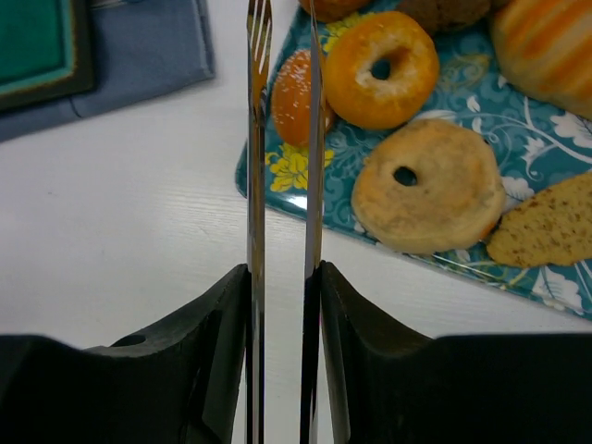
**In this image, which is closer: the spot at (422, 78) or the spot at (392, 322)? Answer in a sentence.**
Comparing how far the spot at (422, 78) and the spot at (392, 322) are from the camera, the nearer is the spot at (392, 322).

**What depth does the camera see the spot at (435, 335) at, in m? Answer in a sentence.**
The range from the camera to the spot at (435, 335) is 0.295 meters.

**Depth of the spot at (425, 259) from the viewer, in m? Answer in a sentence.**
By my estimate, the spot at (425, 259) is 0.296 meters from the camera.

**For the spot at (523, 23) and the spot at (117, 15), which is farther from the camera? Answer in a sentence.**
Between the spot at (523, 23) and the spot at (117, 15), the more distant from the lens is the spot at (117, 15).

**So how far is the spot at (422, 78) from the spot at (203, 203), in m? Answer in a sentence.**
Going straight from the spot at (422, 78) to the spot at (203, 203) covers 0.215 meters.

**At what distance from the camera does the spot at (203, 203) appear, in m? Answer in a sentence.**
The range from the camera to the spot at (203, 203) is 0.339 meters.

**Find the distance between the spot at (523, 23) and the spot at (435, 335). Give it in m. Answer in a sentence.**
A string stretched from the spot at (523, 23) to the spot at (435, 335) would measure 0.250 meters.

